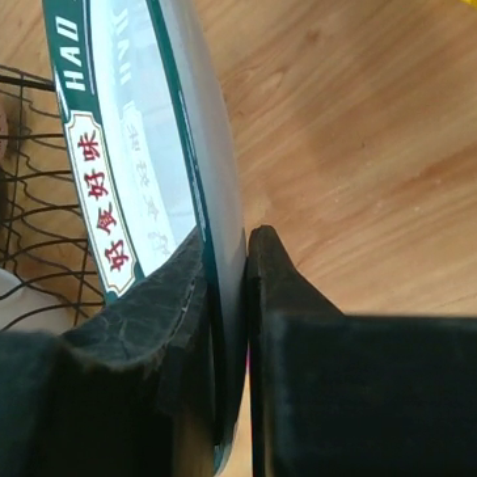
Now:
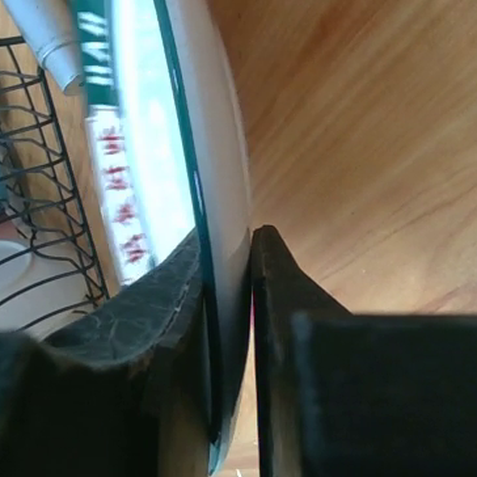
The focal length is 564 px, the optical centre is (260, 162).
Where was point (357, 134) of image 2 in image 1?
[435, 238]
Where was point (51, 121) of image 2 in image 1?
hidden
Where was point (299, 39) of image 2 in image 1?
[409, 173]
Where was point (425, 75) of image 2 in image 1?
out of view
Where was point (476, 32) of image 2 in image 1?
out of view
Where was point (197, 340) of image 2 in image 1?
on the gripper
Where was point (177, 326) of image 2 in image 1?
on the gripper
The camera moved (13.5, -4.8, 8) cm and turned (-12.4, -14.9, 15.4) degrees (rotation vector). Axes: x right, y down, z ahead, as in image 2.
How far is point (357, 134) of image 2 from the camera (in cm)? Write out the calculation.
Same point in image 1: (435, 238)
Lens distortion: small
Without the rotation = (435, 238) rotated by (12.4, 14.9, -15.4) degrees = (613, 41)
Disparity in x = 613 - 357 = 256 px
Pixels from centre = 613 - 260 = 353 px
Depth = (focal length × move right - pixels from centre × move ahead) / disparity = (564 × 13.5 - 353 × 8) / 256 = (7614 - 2824) / 256 = 4790 / 256 = 18.7 cm
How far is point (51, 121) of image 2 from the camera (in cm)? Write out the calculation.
Same point in image 1: hidden, so can't triangulate
Depth by eye ≈ 40.8 cm
